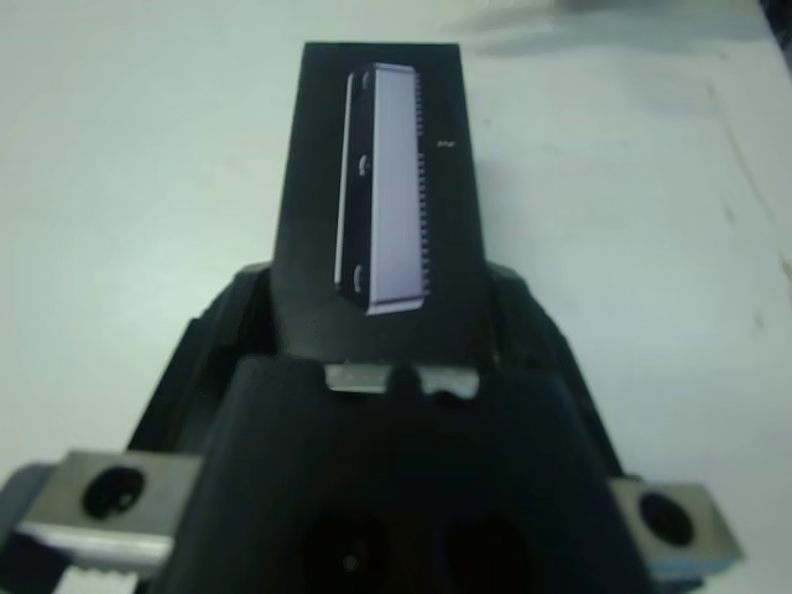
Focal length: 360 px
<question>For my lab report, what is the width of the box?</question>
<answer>5.4 centimeters</answer>
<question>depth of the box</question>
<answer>9.4 centimeters</answer>
